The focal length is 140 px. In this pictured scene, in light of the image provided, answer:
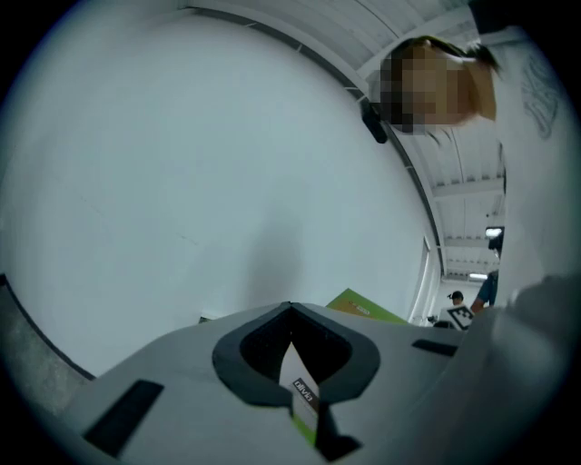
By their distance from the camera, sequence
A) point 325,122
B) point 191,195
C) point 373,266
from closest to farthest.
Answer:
1. point 191,195
2. point 325,122
3. point 373,266

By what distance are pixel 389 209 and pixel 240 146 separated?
3.962 ft

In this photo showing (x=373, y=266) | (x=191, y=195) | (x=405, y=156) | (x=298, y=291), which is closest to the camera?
(x=191, y=195)

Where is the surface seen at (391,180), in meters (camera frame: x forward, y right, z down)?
(1.108, 0.993, -0.518)

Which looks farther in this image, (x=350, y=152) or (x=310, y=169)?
(x=350, y=152)

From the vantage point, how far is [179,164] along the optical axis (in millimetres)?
379

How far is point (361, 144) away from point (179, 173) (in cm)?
119.4

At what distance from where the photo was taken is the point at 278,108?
57.3 centimetres

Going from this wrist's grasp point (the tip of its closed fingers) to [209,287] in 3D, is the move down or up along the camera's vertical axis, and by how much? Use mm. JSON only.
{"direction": "down", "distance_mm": 133}

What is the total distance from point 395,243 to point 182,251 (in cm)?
146.1

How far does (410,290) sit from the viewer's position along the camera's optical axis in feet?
4.316

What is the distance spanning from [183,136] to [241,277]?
585 mm

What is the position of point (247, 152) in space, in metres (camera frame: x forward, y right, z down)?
(0.498, -0.173, -0.331)

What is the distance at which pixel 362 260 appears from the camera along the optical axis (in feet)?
2.600

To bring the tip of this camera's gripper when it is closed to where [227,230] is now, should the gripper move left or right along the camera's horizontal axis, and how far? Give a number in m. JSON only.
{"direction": "left", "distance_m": 0.227}

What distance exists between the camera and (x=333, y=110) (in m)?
0.785

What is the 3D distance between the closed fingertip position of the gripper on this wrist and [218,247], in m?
0.415

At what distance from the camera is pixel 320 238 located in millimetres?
642

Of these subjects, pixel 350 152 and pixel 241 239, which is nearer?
pixel 241 239

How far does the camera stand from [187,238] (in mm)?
392

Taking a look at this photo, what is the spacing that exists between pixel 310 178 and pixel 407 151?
1485mm

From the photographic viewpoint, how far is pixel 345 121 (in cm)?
83.5

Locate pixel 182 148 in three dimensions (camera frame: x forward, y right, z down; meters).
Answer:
(0.379, -0.398, -0.314)

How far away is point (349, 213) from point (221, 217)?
2.176 ft

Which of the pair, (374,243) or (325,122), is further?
(374,243)

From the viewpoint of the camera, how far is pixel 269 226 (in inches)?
20.79

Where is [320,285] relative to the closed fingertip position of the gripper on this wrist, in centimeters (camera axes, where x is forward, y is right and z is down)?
(51.6, 14.1, 19.9)
